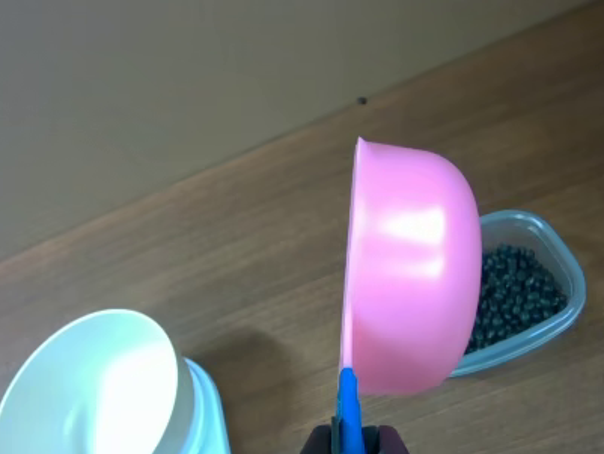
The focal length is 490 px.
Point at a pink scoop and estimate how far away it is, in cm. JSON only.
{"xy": [413, 272], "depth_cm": 10.7}
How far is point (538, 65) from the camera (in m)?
0.602
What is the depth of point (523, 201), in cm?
50.9
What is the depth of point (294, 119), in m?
0.638
